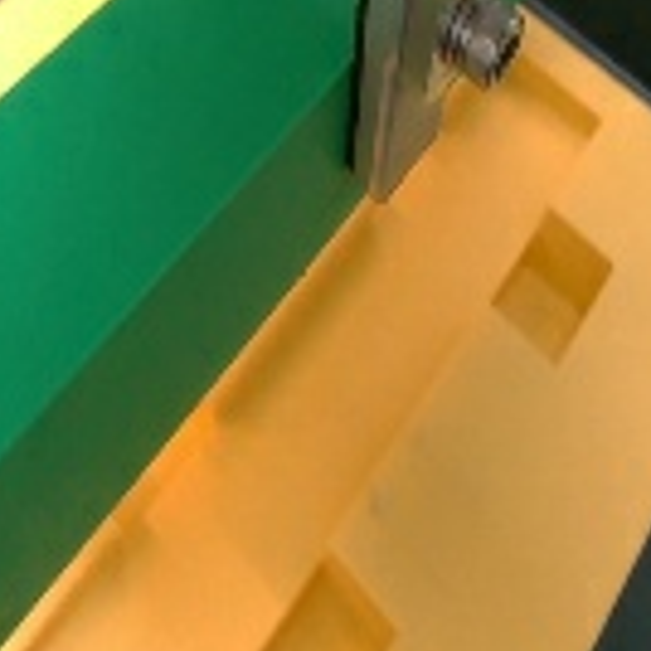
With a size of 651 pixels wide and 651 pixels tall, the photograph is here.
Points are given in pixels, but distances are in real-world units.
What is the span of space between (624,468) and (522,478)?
0.089ft

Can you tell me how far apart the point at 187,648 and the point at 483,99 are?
0.161 m

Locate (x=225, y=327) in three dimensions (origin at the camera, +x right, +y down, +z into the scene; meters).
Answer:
(-0.017, 0.000, 0.126)

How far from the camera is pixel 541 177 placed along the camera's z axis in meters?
0.248

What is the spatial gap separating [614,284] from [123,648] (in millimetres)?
154

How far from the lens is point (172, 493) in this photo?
20.5 cm

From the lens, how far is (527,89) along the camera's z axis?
0.259 metres

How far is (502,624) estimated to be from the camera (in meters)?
0.190

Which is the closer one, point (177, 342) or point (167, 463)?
point (177, 342)

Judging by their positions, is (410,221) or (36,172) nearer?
(36,172)

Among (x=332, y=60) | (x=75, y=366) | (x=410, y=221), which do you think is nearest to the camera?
(x=75, y=366)

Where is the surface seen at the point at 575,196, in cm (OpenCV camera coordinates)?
(7.5, -3.0, 23.4)

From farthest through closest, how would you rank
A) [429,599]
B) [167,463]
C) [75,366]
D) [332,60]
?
[167,463] → [429,599] → [332,60] → [75,366]

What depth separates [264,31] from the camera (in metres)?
0.118

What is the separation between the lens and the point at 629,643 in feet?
0.805

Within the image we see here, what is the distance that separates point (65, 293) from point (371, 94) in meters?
0.051

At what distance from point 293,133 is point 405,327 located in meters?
0.119

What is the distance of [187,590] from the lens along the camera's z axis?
0.197 m

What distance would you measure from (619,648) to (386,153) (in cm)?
17.1

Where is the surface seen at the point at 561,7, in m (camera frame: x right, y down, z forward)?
(0.101, -0.103, 0.326)

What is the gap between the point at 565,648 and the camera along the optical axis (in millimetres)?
190

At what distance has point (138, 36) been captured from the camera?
0.116 meters

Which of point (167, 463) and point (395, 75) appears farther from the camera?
point (167, 463)
